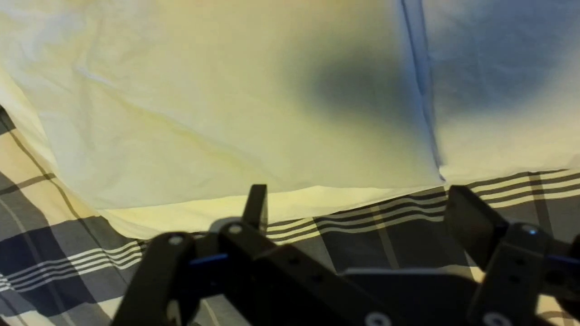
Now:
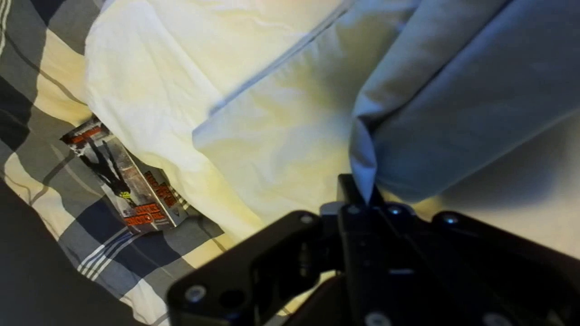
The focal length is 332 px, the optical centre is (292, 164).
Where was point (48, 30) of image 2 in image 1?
out of view
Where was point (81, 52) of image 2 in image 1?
out of view
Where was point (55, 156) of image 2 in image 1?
out of view
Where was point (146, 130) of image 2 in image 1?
out of view
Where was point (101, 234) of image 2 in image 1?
out of view
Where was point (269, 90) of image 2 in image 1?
out of view
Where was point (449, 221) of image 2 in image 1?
on the gripper
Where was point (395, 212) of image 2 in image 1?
on the gripper
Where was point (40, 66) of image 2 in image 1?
out of view
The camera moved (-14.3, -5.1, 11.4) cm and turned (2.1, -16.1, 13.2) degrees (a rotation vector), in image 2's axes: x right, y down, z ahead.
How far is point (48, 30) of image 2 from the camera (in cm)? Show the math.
Match in image 1: out of view, so can't triangulate
Depth by eye ≈ 38.4 cm
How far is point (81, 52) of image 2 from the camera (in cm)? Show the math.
Match in image 1: out of view, so can't triangulate
Depth by eye ≈ 38.0 cm
